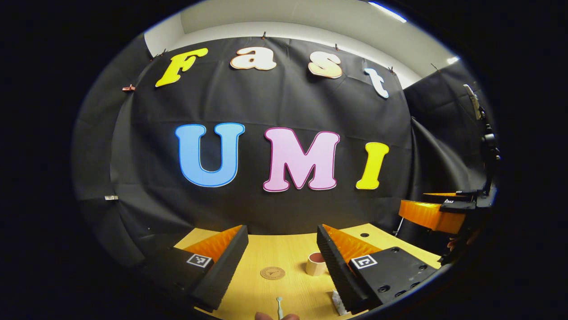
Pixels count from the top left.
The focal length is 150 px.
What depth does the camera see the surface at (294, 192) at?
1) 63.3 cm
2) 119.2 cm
1
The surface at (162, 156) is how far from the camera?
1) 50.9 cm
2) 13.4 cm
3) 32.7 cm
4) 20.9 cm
1
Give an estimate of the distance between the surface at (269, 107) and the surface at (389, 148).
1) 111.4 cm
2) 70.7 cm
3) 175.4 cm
2
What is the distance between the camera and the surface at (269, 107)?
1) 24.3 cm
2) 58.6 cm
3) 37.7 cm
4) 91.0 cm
2
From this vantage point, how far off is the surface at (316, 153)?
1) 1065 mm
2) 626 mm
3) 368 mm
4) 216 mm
2
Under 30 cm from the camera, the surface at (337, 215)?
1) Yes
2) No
2
